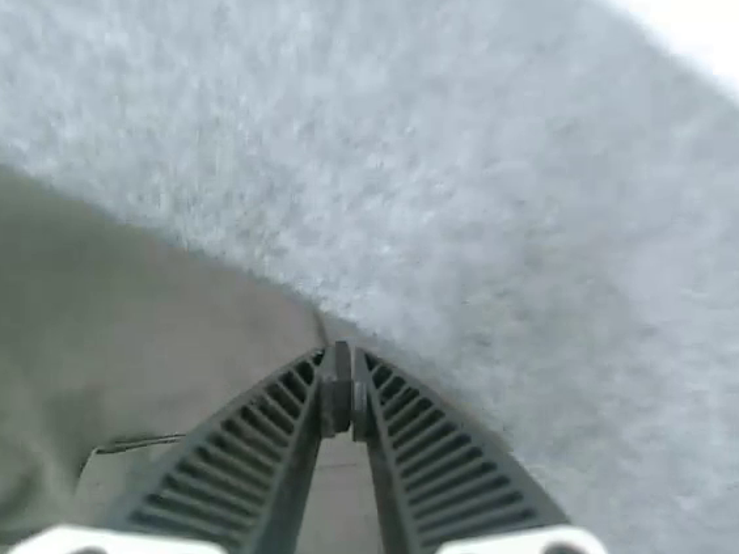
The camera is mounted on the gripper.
camera-to-point (588, 34) distance ... 12.0 inches
farther object (the olive shirt at (89, 316) | point (472, 176)) ... Point (472, 176)
point (270, 126) to the olive shirt at (89, 316) dist ... 4.3 inches
point (84, 121) camera range ... 9.7 inches
point (270, 126) camera distance ... 10.4 inches
camera-to-point (586, 316) distance ... 11.6 inches
